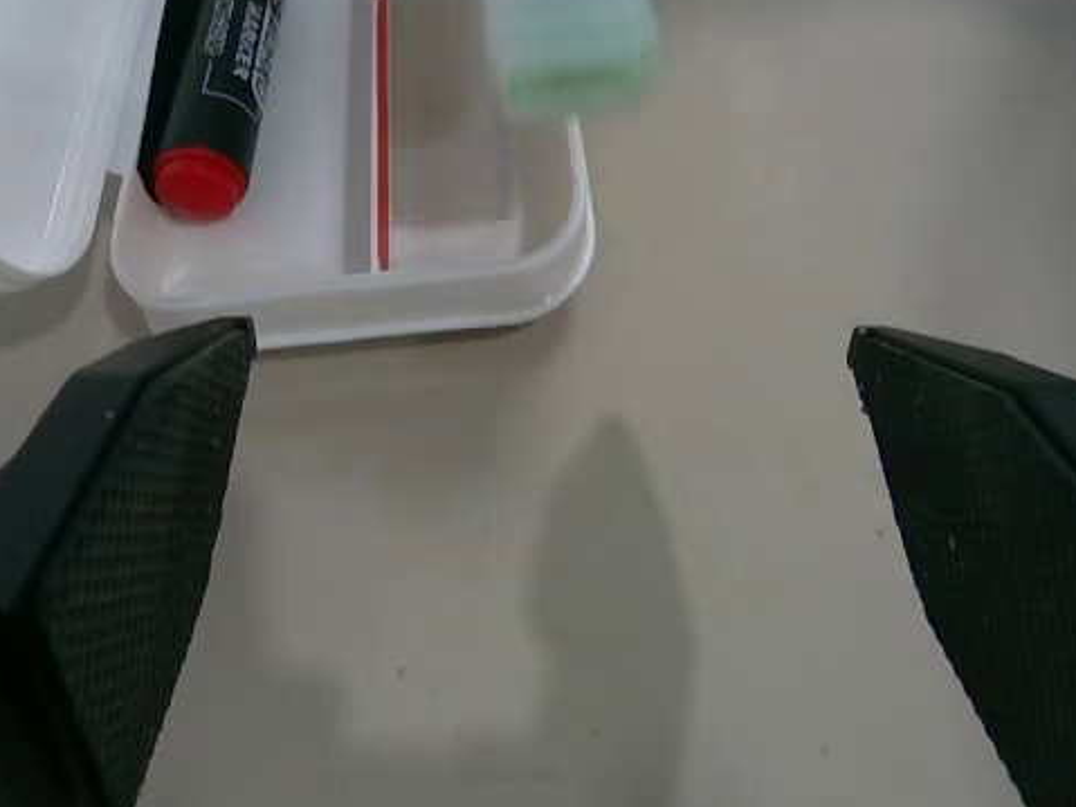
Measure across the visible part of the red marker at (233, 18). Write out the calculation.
True size ≈ 1.6 cm
Endpoints: (201, 9), (279, 32)
Size in pixels = √((279 − 201)² + (32 − 9)²) = 81 px
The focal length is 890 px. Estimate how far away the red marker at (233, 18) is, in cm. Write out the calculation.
Depth = focal length × true size / size in pixels = 890 × 1.6 / 81 = 17.6 cm
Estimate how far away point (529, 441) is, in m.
0.156
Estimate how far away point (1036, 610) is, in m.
0.070
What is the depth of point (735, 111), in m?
0.191
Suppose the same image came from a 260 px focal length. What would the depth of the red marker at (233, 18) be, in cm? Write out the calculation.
Depth = focal length × true size / size in pixels = 260 × 1.6 / 81 = 5.1 cm
